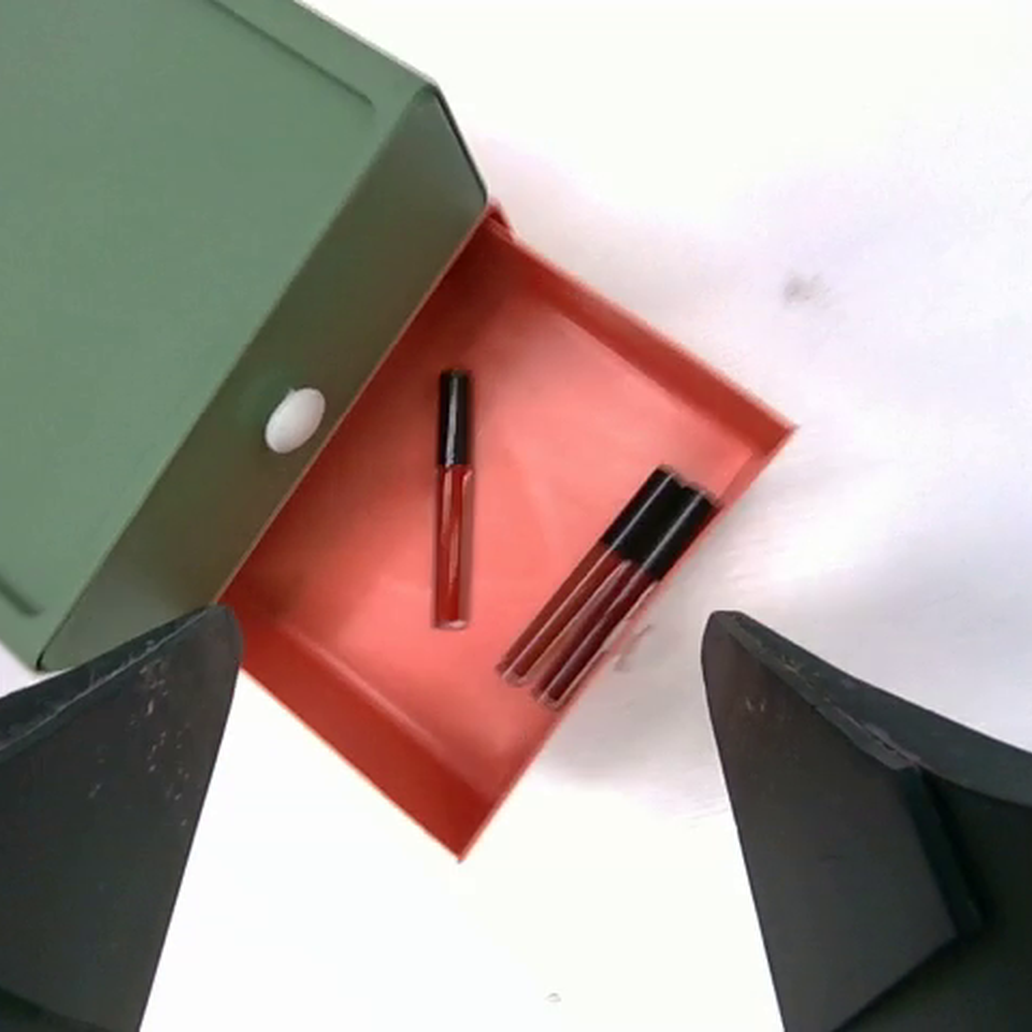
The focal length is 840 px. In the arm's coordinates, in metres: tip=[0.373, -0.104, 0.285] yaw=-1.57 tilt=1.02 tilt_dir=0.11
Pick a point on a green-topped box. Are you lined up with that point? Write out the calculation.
Green-topped box: at (80, 280)
Going straight down, the gripper lands at: (572, 630)
Offset right in the picture ≈ -0.120 m
Offset up in the picture ≈ 0.094 m
Picture right, in the arm's axes = (cos(yaw), sin(yaw)) = (cos(-1.57), sin(-1.57)) = (0.001, -1.000)
Picture up, in the arm's axes = (-sin(yaw), cos(yaw)) = (1.000, 0.001)
Move = offset right * picture right + offset up * picture up = -0.120 * (0.001, -1.000) + 0.094 * (1.000, 0.001) = (0.094, 0.120) m
Goal = tip + move = (0.373, -0.104) + (0.094, 0.120) = (0.467, 0.016) m
Distance to move = sqrt(0.094^2 + 0.120^2) = 0.152 m
Lined up (within 0.02 m)? 0.152 >= 0.02, so no
